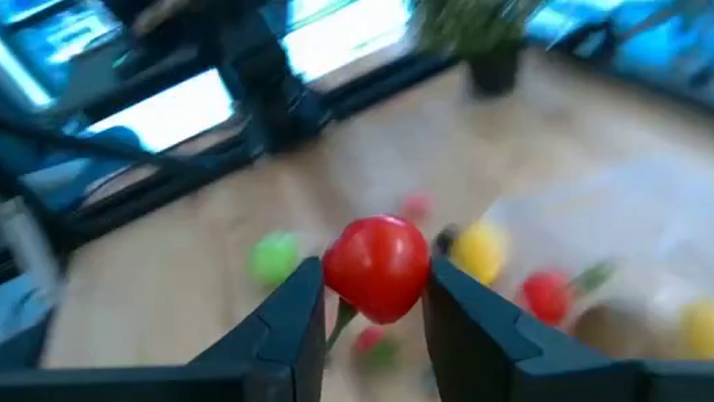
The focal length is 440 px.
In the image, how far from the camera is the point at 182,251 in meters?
0.540

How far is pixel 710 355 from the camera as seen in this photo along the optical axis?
0.877 feet

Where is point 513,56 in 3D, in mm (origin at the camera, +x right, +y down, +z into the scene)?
(189, -175, 542)

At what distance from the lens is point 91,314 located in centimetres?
50.6

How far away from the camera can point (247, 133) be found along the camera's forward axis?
0.642 meters

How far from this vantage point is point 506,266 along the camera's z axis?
388 mm

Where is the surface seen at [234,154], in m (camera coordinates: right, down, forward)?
(-0.178, -0.068, 0.633)

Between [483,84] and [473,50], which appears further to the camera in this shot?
[483,84]

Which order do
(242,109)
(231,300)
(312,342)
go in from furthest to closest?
1. (242,109)
2. (231,300)
3. (312,342)

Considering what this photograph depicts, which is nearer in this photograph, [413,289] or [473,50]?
[413,289]

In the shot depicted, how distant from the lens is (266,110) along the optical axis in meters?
0.602

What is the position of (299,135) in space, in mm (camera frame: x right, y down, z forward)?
(-84, -95, 636)

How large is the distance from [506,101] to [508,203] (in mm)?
187

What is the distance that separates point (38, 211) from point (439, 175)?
0.537 m

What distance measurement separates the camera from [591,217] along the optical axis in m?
0.402

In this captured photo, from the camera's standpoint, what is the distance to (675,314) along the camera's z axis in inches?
12.76

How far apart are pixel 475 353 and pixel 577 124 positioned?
1.623ft

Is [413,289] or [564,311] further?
[564,311]

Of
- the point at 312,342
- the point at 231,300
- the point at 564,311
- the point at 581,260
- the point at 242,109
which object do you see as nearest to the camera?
the point at 312,342

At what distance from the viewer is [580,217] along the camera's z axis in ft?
1.329

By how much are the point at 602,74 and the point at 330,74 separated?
400 mm

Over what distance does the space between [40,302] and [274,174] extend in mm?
346

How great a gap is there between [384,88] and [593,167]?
32.7cm
